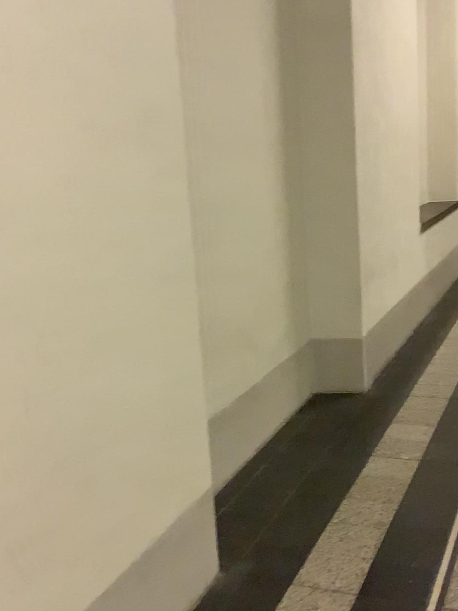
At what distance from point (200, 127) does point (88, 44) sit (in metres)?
1.16

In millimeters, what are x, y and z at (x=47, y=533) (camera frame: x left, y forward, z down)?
(382, 1689, 481)

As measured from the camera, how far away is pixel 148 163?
2.04 metres

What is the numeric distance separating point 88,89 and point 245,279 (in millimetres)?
1622

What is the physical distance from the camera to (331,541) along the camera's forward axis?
261 centimetres

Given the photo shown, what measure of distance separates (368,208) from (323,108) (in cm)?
59

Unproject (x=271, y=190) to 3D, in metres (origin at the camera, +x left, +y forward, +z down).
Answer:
(-0.19, 3.59, -0.52)

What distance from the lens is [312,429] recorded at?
11.9 feet

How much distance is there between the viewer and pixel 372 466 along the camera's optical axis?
125 inches

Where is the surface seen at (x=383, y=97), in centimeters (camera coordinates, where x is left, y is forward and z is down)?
(-85, 433, -115)

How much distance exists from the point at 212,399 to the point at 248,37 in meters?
1.52

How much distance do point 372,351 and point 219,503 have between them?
170 centimetres

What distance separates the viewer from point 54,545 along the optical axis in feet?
5.62

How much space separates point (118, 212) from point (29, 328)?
43cm

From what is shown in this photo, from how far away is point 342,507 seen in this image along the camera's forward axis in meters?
2.84

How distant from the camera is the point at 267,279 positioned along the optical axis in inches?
140

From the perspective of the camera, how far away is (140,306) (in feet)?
6.66

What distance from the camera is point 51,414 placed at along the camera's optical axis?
1.69 meters
